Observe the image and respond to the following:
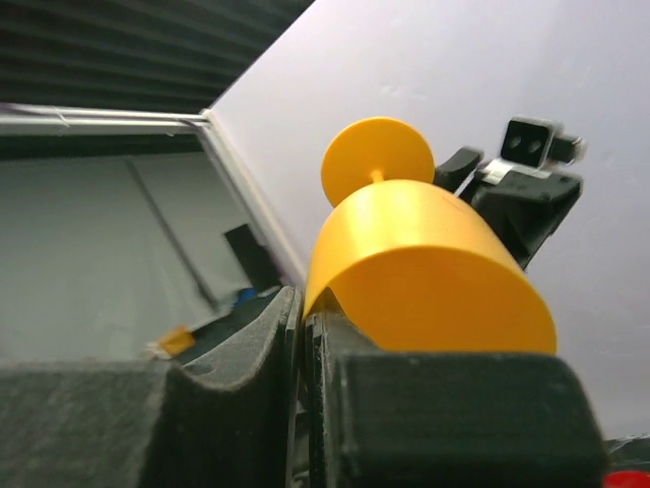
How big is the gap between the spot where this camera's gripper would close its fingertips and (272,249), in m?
0.74

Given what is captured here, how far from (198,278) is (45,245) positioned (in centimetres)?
120.4

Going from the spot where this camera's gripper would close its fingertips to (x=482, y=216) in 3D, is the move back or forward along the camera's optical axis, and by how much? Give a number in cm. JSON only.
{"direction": "forward", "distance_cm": 10.9}

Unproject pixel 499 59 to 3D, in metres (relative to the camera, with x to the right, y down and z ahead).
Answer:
(0.276, -0.300, 0.631)

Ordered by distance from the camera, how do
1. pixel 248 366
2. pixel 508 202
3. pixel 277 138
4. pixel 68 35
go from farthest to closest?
pixel 68 35 → pixel 277 138 → pixel 508 202 → pixel 248 366

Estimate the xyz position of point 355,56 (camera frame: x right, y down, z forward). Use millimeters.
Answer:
(55, -350, 728)

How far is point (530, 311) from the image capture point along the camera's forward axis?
124 millimetres

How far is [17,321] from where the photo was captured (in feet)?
8.02

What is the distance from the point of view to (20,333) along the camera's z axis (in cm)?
243.5

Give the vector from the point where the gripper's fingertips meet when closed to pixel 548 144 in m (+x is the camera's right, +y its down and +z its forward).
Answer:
(0.202, -0.106, 0.196)

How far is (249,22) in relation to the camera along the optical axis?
241.4 cm

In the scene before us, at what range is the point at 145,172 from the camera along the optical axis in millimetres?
3591

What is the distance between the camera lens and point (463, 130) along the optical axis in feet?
2.23

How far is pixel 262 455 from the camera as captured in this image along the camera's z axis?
0.251 ft

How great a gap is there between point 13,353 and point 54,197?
1.13m

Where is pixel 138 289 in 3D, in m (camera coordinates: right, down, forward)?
(-1.479, 0.327, 3.143)

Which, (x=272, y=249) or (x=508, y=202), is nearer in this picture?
(x=508, y=202)

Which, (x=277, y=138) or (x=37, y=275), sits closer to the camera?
(x=277, y=138)

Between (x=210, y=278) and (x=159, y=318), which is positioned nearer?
(x=159, y=318)

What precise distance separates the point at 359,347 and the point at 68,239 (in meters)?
3.35

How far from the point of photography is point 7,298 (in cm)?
245.1

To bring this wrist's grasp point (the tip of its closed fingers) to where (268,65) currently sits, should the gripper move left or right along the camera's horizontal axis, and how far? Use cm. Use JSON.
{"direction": "left", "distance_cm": 10.9}

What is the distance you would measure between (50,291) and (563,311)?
299.5cm

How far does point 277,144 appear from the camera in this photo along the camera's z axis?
84.7 cm

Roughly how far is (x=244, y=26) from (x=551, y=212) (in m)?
2.58

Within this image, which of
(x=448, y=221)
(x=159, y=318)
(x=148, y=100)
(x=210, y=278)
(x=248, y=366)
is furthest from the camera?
(x=210, y=278)

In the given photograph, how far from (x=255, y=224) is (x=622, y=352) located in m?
0.72
